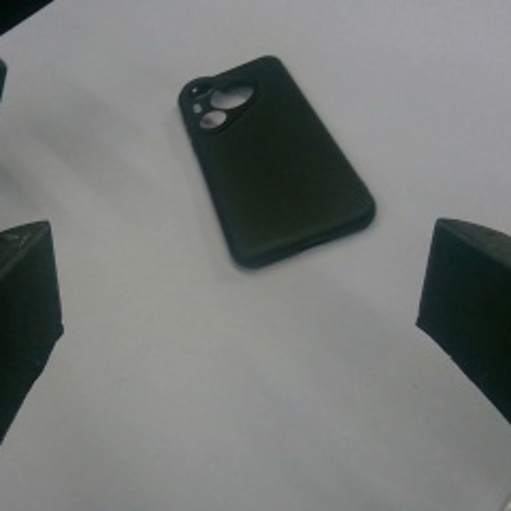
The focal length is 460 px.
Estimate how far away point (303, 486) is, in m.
0.175
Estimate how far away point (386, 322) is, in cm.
20.3
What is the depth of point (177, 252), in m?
0.259
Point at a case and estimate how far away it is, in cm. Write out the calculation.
Pixel: (279, 160)
Edges: (204, 181), (330, 136)
Apparent size = √((330 − 204)² + (181 − 136)²) = 134 px
Actual size ≈ 7.7 cm
Distance from the camera = focal length × actual size / apparent size = 460 × 7.7 / 134 = 26.4 cm
